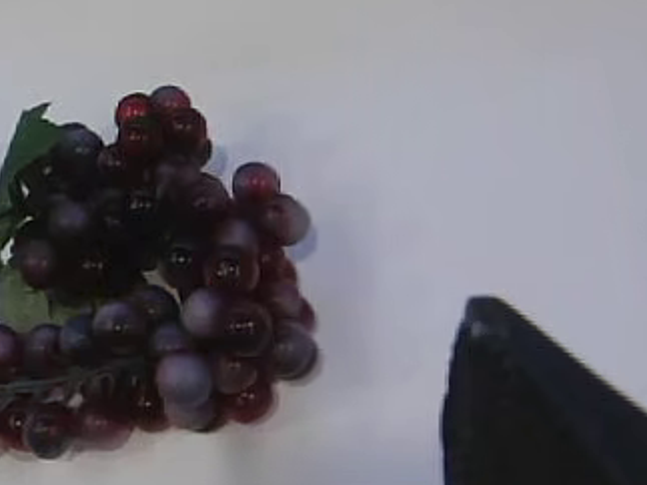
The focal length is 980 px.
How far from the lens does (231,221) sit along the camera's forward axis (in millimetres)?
346

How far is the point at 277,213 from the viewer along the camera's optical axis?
357 millimetres

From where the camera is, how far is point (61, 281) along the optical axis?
0.363 m

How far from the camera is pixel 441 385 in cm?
37.3

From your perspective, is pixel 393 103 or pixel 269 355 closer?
pixel 269 355

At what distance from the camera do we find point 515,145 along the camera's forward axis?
16.77 inches

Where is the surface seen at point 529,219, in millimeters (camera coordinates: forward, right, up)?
(407, 81, 10)

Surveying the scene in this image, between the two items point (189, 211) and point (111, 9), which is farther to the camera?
point (111, 9)

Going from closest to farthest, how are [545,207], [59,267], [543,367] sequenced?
1. [543,367]
2. [59,267]
3. [545,207]

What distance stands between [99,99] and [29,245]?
113 millimetres

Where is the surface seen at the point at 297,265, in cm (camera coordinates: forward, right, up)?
(40.0, -1.1, -0.9)

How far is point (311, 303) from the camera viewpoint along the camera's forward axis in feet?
1.284

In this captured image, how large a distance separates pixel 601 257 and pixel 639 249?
15 mm

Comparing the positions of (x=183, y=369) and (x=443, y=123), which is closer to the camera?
(x=183, y=369)

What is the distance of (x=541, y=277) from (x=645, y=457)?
0.310m

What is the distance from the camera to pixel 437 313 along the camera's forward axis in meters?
0.387

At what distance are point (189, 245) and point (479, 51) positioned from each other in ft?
0.609

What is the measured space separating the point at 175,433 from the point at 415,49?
8.16 inches

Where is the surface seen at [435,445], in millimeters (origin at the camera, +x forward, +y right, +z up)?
(361, 38, -70)

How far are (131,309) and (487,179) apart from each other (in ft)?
0.533

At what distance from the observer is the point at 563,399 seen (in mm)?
97

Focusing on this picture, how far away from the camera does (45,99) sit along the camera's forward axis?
0.453m

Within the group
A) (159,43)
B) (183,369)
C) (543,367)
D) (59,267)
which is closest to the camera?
(543,367)
